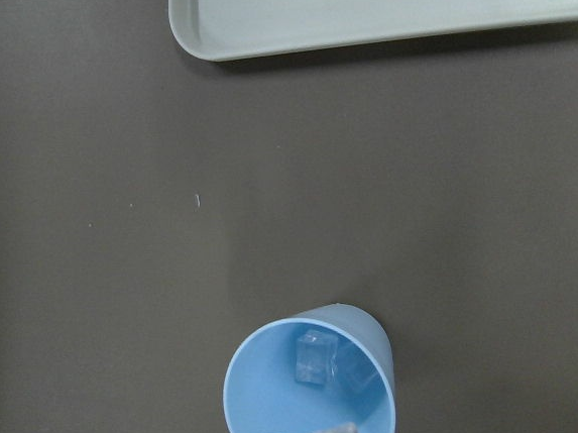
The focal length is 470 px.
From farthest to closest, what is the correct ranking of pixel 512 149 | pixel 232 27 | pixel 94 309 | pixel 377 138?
pixel 94 309, pixel 232 27, pixel 377 138, pixel 512 149

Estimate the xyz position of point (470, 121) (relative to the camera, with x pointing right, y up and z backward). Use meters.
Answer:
(0.099, 0.052, -0.253)

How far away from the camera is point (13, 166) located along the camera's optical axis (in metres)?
0.357

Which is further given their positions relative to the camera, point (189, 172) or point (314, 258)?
point (189, 172)

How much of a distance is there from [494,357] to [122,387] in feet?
0.802

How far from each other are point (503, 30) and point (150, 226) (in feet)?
0.805

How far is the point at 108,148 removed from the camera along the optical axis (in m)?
0.329

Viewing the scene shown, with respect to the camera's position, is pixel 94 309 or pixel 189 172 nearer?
pixel 189 172

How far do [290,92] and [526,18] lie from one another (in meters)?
0.133

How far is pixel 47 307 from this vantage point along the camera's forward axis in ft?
1.146

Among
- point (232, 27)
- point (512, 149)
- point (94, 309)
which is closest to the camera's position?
point (512, 149)

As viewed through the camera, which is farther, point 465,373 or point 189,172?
point 189,172

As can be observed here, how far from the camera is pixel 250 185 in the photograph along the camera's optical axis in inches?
11.63

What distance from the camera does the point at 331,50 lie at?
277 millimetres

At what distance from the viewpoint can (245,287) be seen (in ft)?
0.977

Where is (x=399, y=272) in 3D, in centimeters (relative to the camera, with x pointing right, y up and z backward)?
(6.4, -3.2, -26.7)

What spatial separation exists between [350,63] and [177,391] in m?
0.239

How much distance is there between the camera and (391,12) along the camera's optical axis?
264 mm

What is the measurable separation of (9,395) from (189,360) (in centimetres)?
16.5

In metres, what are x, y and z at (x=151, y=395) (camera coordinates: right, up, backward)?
(-0.094, -0.122, -0.322)

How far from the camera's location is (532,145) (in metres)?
0.244

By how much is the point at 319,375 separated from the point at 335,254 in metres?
0.070

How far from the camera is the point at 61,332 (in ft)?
1.135
